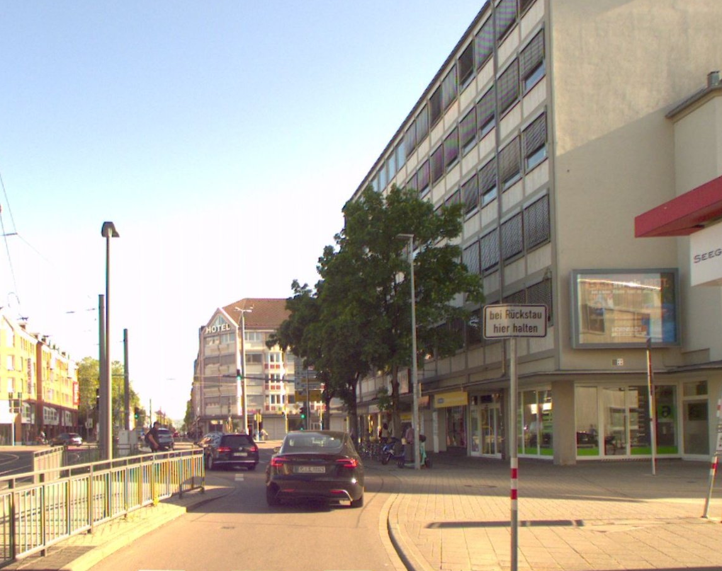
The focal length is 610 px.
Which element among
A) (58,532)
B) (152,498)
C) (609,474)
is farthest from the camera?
(609,474)

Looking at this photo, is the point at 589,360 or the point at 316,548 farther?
the point at 589,360

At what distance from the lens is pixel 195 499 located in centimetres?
1106

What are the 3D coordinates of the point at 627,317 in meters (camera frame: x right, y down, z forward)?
(8.95, 1.40, 24.80)

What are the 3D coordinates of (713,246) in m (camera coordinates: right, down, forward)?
(3.05, -0.25, 6.73)

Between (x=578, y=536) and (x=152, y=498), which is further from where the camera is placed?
(x=152, y=498)

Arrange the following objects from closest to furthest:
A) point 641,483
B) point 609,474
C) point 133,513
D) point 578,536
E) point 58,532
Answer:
point 58,532, point 578,536, point 133,513, point 641,483, point 609,474

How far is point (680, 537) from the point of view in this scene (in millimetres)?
8627

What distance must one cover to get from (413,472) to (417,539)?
42.5 ft

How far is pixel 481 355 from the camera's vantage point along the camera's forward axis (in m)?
30.2

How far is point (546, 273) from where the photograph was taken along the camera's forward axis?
2584cm

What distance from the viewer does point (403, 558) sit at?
6.86 metres

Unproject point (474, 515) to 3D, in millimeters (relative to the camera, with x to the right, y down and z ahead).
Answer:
(1859, 3800, 10504)

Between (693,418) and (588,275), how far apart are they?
6.35 meters

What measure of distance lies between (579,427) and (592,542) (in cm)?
1859

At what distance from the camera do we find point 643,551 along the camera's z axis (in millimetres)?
7602

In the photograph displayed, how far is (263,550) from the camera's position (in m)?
6.97

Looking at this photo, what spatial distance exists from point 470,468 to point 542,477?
4188mm

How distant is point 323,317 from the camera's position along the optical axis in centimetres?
2784

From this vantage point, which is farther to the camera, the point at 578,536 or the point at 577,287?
the point at 577,287

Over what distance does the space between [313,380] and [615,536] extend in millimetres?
37879

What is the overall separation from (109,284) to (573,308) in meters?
19.1

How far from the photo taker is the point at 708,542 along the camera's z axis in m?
8.34
